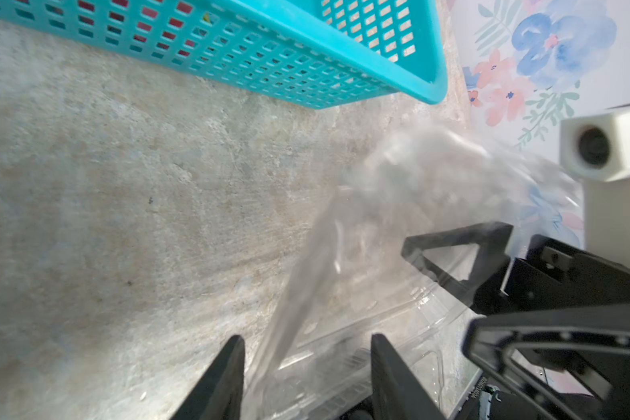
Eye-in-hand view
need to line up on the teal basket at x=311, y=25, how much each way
right 0.1 centimeters / up 9.5 centimeters
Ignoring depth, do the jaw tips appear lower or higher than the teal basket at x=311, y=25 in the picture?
lower
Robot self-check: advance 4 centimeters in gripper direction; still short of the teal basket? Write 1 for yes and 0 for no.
1
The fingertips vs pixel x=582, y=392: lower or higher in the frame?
higher
